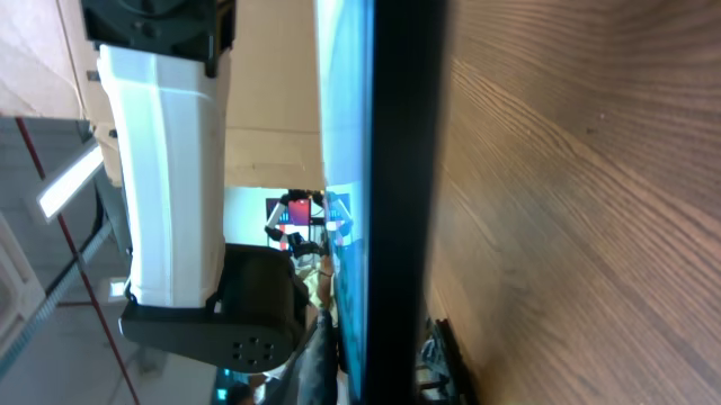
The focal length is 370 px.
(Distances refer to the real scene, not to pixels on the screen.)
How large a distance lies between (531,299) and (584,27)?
0.265m

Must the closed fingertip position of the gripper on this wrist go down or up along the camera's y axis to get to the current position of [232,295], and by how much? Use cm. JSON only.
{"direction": "down", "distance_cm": 3.8}

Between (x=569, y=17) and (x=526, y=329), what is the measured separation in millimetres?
312

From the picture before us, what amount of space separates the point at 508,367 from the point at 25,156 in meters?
3.714

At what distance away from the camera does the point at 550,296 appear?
353 mm

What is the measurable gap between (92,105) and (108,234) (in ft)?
11.860

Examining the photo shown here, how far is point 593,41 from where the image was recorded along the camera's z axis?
1.008 feet

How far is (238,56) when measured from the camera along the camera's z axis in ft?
2.532

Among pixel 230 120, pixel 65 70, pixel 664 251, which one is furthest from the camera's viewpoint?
pixel 230 120

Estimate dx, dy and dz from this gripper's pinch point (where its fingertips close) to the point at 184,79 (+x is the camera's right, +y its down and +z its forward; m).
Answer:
(-0.088, -0.097, 0.091)

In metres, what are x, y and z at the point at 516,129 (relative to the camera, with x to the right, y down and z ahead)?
(0.182, -0.081, 0.416)

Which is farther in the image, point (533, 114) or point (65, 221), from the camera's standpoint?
point (65, 221)

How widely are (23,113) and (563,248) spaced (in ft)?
3.098

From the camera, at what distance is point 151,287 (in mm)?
251

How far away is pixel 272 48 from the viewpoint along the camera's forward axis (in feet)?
2.525

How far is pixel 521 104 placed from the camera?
0.409 m

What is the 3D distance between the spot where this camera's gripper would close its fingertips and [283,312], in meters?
0.209

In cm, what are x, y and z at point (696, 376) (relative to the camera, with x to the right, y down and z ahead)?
(20.8, 10.8, 22.3)

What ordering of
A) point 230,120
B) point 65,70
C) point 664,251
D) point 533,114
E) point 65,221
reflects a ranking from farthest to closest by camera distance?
point 65,221 > point 230,120 > point 65,70 > point 533,114 > point 664,251

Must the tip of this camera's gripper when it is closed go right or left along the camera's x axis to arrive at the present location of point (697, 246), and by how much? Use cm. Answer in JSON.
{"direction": "right", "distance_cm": 21.0}

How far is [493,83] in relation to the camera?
18.34 inches

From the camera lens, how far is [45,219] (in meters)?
2.443

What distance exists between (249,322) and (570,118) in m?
0.326

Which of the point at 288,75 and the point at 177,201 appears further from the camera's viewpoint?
the point at 288,75

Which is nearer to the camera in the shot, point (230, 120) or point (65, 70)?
point (65, 70)

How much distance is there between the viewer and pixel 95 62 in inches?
26.59

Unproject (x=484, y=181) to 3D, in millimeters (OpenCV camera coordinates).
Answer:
(170, -25, 486)
